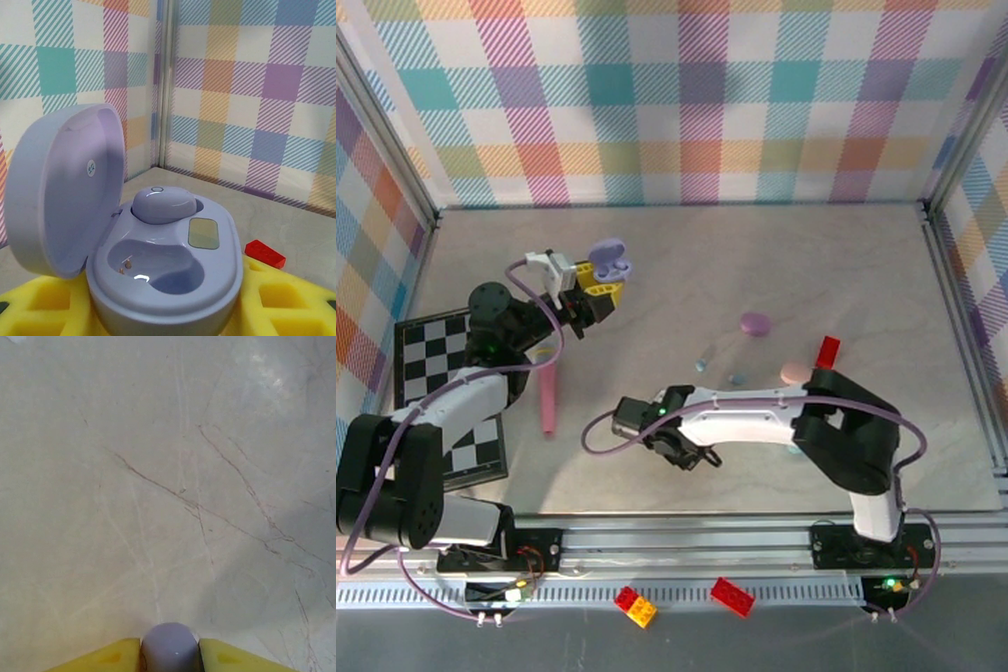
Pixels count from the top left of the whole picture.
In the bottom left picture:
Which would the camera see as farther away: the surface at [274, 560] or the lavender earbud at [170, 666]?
surface at [274, 560]

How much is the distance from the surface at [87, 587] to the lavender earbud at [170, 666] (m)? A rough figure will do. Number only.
0.03

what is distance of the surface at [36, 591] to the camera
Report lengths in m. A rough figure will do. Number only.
0.08

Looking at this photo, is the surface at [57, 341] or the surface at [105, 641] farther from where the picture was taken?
surface at [105, 641]

